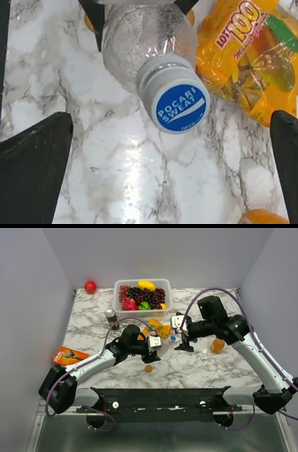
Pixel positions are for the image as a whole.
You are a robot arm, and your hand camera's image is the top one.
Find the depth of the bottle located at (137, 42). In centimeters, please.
19.9 cm
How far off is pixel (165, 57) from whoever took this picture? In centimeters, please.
17.7 cm
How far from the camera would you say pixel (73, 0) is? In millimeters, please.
428 mm
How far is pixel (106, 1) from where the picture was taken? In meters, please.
0.154 m
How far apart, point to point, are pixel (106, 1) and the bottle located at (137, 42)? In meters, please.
0.048 m
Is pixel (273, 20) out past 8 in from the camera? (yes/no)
yes
